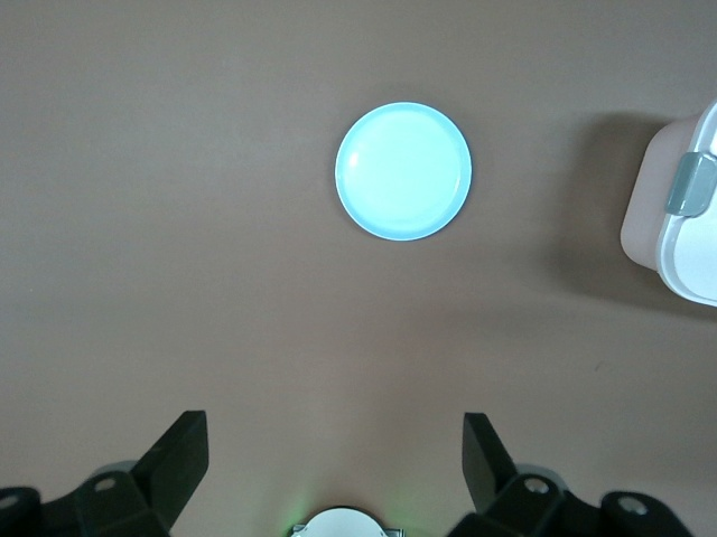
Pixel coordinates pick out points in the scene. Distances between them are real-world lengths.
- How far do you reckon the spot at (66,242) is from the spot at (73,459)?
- 374 mm
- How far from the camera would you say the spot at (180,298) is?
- 666 mm
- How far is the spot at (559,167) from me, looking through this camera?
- 600 mm
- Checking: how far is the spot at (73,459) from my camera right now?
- 732 mm
